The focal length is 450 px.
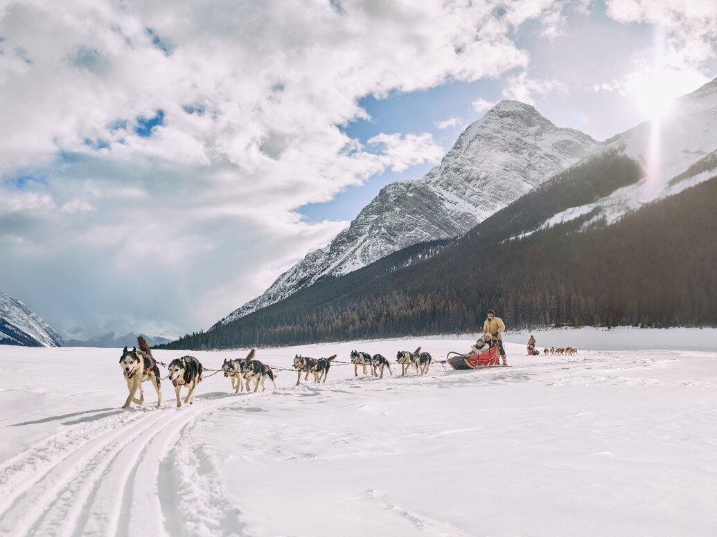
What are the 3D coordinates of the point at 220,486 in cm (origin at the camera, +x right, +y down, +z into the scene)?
(-147, 234, 484)

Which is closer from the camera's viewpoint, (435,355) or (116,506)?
(116,506)

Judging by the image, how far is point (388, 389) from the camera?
15.9m

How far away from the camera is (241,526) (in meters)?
3.64

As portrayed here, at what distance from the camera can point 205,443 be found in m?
7.41

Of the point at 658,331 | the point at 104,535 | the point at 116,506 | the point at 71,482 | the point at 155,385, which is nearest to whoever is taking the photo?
the point at 104,535

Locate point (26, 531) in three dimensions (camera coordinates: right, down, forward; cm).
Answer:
(-290, 230, 396)

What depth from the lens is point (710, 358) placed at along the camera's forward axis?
3163 cm

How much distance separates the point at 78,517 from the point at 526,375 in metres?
18.2

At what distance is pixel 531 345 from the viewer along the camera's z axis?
40.2 m

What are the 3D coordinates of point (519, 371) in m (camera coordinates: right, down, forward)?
(7.46, 4.80, 20.85)

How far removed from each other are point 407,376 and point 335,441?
15.5 m

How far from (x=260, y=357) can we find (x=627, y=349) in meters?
50.8

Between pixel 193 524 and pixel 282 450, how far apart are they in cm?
329

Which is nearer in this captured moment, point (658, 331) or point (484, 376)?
point (484, 376)

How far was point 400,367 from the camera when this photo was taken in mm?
33327

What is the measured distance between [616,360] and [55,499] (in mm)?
30512

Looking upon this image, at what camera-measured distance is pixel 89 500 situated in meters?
4.66

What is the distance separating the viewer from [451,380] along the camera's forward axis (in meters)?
18.3

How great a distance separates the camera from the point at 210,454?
21.0 feet

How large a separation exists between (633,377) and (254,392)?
47.1 ft

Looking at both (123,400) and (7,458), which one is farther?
(123,400)

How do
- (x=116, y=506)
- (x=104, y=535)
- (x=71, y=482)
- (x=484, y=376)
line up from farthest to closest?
(x=484, y=376) → (x=71, y=482) → (x=116, y=506) → (x=104, y=535)
